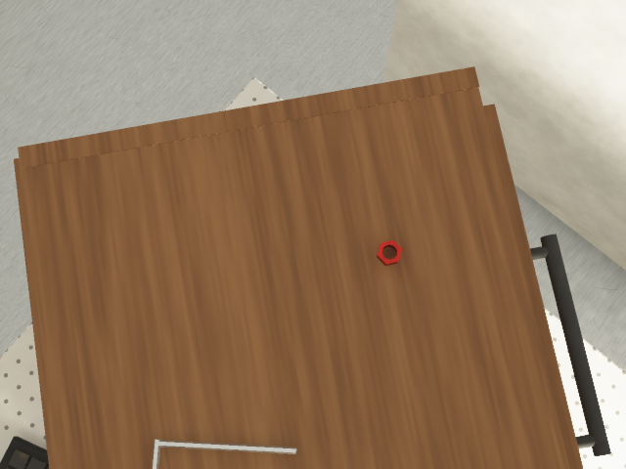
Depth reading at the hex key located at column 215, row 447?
463 mm
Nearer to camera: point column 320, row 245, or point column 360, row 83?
point column 320, row 245
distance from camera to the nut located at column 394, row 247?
485 mm
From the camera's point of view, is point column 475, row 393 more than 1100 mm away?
no
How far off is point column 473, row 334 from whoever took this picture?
479 mm
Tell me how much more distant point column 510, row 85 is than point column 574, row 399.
392 mm
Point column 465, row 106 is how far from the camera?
508 mm
